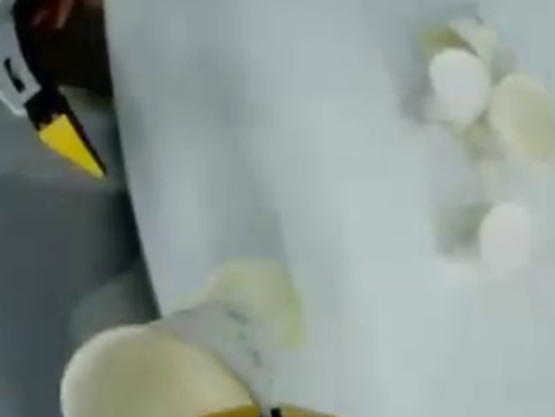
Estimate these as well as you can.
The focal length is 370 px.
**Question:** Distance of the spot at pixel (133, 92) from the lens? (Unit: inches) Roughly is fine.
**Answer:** about 14 in

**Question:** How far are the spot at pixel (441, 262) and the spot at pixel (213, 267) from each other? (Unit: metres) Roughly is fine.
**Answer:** about 0.22 m

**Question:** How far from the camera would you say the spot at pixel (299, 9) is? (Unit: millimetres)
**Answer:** about 360 mm

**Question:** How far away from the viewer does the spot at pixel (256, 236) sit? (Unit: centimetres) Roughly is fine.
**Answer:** about 34 cm

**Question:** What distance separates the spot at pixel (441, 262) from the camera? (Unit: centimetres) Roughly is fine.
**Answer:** about 32 cm

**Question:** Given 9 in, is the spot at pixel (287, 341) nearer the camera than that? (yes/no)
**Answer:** no

